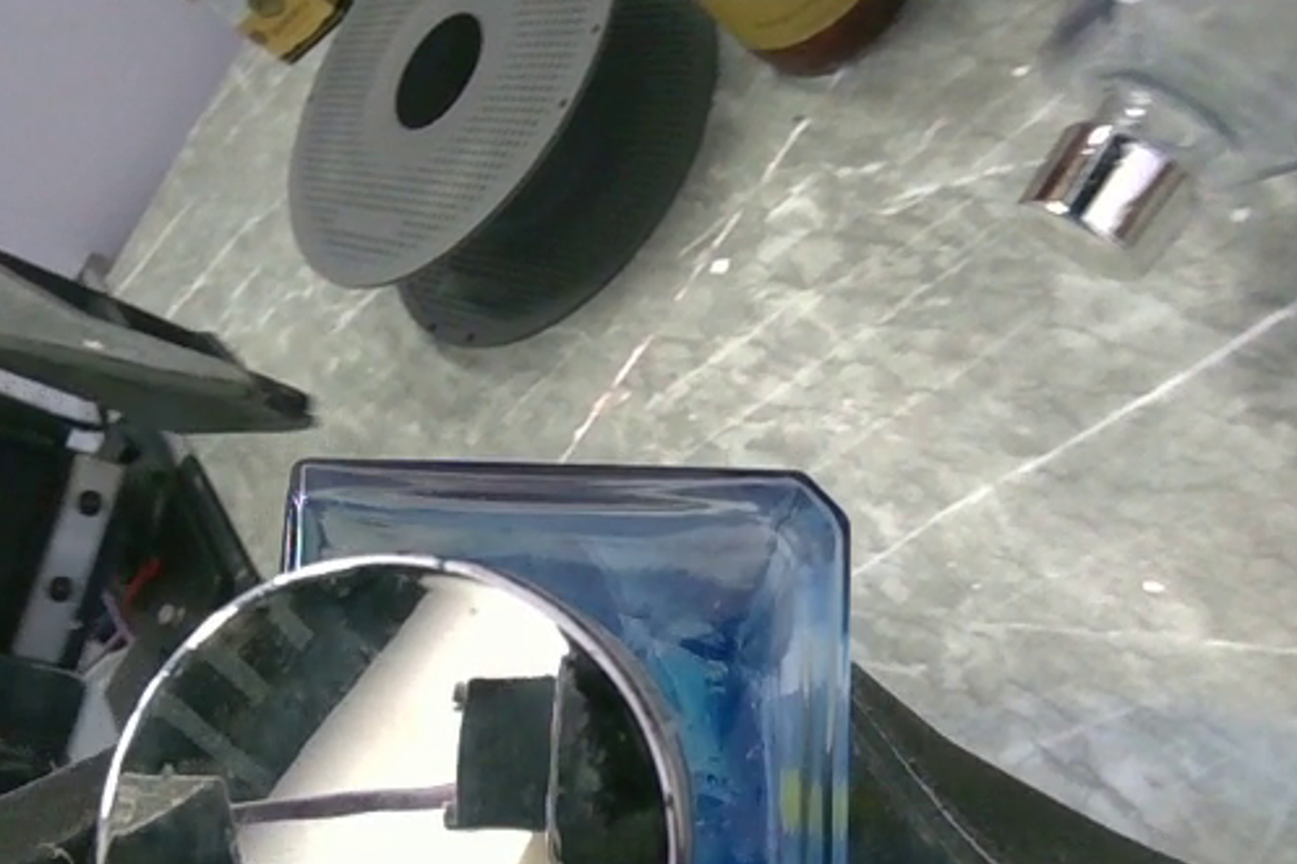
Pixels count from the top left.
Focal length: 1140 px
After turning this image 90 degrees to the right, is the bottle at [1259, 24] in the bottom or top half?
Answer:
bottom
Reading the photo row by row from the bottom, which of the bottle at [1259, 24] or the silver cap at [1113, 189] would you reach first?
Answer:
the silver cap
